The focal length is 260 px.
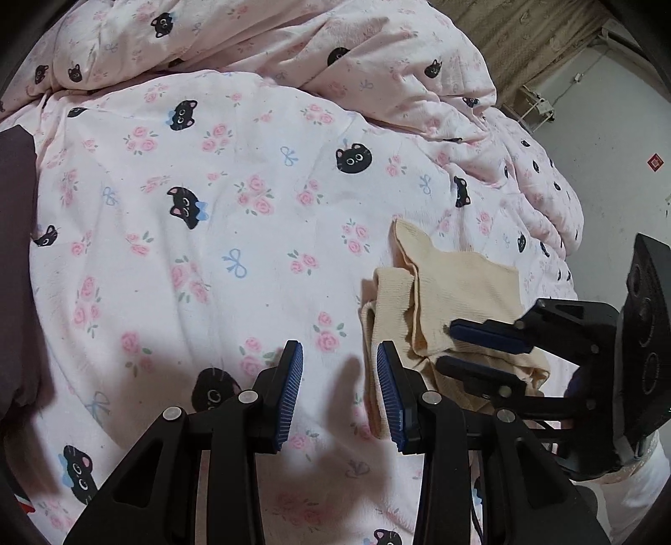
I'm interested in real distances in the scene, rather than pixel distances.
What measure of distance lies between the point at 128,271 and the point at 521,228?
0.458m

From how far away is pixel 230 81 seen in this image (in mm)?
169

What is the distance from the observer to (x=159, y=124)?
0.512ft

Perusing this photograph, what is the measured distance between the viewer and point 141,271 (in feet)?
0.352

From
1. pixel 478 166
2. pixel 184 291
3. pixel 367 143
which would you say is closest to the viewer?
pixel 184 291

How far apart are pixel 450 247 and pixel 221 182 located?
213 mm

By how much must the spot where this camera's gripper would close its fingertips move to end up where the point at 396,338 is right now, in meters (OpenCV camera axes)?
(0.038, 0.000, 0.026)

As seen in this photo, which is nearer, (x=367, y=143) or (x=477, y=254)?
(x=367, y=143)

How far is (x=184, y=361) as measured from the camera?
3.80 inches

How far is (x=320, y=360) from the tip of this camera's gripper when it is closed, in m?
0.016

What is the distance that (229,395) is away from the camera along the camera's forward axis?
9.4cm

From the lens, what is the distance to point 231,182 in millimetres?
162

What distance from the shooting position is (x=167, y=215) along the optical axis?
12.1 centimetres

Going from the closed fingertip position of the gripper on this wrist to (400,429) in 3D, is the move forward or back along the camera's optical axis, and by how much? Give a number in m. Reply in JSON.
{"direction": "back", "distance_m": 0.061}

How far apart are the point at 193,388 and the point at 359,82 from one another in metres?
0.296

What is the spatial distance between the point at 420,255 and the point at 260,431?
16.9 centimetres

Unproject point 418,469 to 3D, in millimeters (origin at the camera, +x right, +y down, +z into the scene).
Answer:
(51, 114, 122)

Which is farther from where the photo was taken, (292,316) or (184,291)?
(292,316)

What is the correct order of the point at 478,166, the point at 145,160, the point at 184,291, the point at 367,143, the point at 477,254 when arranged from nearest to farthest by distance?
the point at 184,291, the point at 145,160, the point at 367,143, the point at 477,254, the point at 478,166

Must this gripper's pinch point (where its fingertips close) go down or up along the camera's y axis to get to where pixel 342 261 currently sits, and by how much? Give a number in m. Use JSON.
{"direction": "up", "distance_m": 0.050}

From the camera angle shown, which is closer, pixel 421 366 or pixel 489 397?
pixel 489 397

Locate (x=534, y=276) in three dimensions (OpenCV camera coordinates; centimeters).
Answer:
(32.0, -1.0, 32.6)

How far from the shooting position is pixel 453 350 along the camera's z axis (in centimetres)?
16.4

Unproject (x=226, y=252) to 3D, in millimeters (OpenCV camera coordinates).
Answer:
(-65, -18, 143)

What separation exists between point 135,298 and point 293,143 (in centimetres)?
16.0

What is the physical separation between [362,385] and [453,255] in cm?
14.7

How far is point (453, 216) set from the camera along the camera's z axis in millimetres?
234
